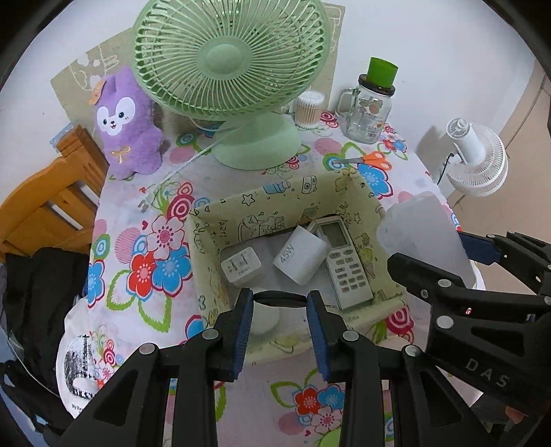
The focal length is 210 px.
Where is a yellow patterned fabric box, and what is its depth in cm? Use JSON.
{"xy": [276, 203], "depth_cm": 22.3}
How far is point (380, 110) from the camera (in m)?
0.305
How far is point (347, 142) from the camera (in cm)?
38.6
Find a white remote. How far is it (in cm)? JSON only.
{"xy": [344, 261], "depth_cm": 24.9}
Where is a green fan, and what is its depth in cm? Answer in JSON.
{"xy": [234, 69], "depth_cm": 15.1}
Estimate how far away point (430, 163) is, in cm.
75.8
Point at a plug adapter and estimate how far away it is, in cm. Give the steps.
Position in the image: (241, 266)
Opposite edges: (226, 277), (258, 258)
Apparent size = sqrt((258 - 226)**2 + (277 - 258)**2) = 37 px
Physical size ~ 4.0 cm
Distance = focal length * physical size / apparent size = 210 * 4.0 / 37 = 22.7 cm
